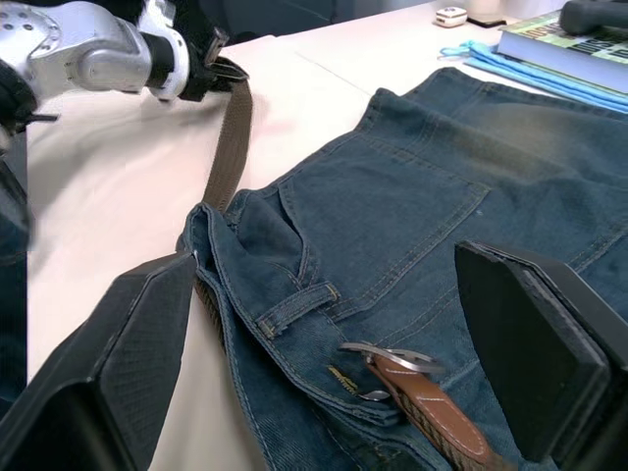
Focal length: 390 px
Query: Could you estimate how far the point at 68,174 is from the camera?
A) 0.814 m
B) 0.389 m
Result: B
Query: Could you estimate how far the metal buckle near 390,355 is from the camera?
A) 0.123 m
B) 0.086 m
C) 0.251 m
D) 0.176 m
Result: D
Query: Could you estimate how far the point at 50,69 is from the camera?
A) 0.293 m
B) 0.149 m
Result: A
